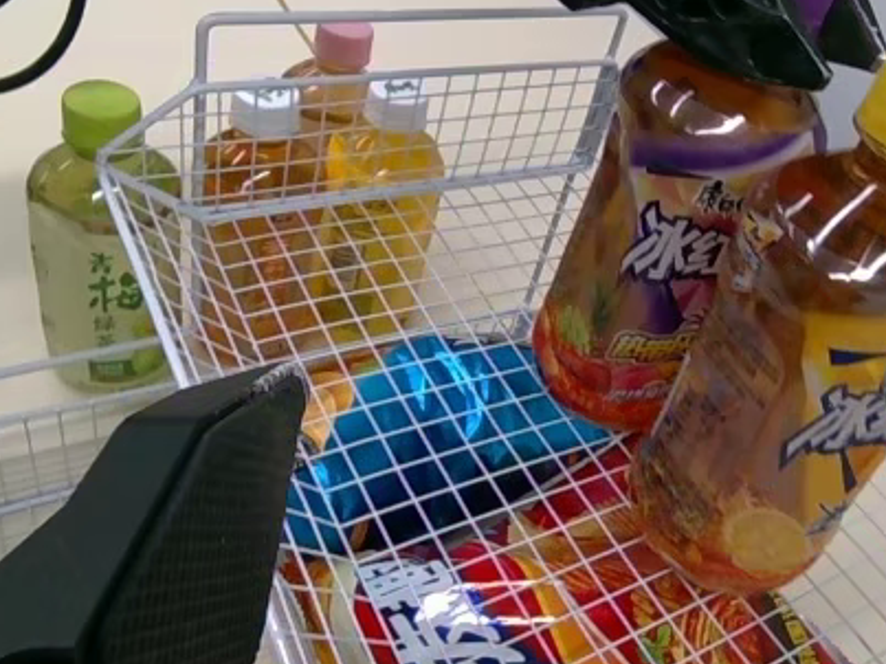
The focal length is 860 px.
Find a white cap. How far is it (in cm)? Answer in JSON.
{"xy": [396, 102], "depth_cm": 39.5}
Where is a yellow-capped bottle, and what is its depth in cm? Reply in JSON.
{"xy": [862, 256], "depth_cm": 18.6}
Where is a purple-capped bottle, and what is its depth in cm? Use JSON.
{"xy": [695, 135], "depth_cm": 22.2}
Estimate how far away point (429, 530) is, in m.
0.32
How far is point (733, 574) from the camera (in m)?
0.26
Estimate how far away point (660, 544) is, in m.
0.27
